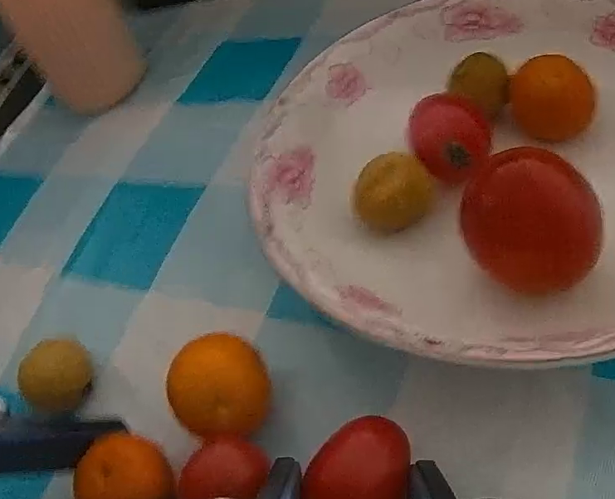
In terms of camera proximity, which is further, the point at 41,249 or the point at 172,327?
the point at 41,249

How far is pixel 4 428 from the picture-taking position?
15.9cm

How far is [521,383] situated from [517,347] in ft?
0.098

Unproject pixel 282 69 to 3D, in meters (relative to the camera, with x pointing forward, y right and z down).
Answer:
(0.311, -0.014, -0.094)

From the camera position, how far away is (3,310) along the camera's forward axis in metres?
0.264

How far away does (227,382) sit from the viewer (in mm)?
170

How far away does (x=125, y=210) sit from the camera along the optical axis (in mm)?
278

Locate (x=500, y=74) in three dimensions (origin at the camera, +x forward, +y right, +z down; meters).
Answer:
(0.215, 0.070, -0.067)

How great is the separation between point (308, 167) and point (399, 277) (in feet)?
0.190

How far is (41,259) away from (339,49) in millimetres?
166

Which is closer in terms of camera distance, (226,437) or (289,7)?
(226,437)

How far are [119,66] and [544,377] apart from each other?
278 millimetres

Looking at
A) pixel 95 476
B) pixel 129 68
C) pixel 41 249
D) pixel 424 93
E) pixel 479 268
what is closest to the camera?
pixel 95 476

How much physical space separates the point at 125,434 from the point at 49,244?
13.9 cm

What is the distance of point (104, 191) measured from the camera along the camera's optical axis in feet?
0.959

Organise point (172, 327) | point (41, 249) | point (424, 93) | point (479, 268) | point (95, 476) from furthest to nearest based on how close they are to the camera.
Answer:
point (41, 249) > point (424, 93) > point (172, 327) > point (479, 268) > point (95, 476)

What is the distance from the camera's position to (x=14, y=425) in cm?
16.3

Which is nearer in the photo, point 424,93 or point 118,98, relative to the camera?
point 424,93

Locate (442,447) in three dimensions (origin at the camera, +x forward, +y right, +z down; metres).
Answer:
(0.165, 0.038, 0.055)

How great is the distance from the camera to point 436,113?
8.01 inches

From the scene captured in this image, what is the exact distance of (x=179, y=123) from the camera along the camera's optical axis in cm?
30.9

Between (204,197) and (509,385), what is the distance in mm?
153

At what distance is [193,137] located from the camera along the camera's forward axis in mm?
296
